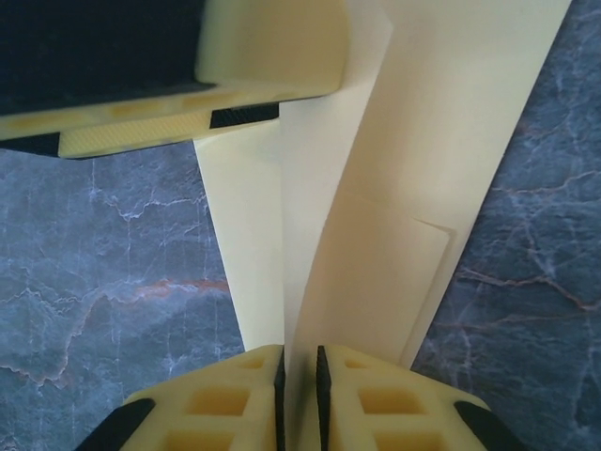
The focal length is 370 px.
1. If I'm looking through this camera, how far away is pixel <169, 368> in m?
The camera is separated from pixel <169, 368> by 0.122 metres.
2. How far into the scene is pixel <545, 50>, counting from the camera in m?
Measured from the camera, pixel <545, 50> is 0.077 metres away.
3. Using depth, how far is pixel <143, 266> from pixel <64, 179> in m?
The straight-line distance between pixel <143, 266> and pixel <64, 179> is 0.067 metres.
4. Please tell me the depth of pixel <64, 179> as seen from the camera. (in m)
Measured from the camera, pixel <64, 179> is 0.162 metres away.
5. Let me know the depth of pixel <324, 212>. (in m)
The distance between the lens and pixel <324, 212> is 0.098 metres.
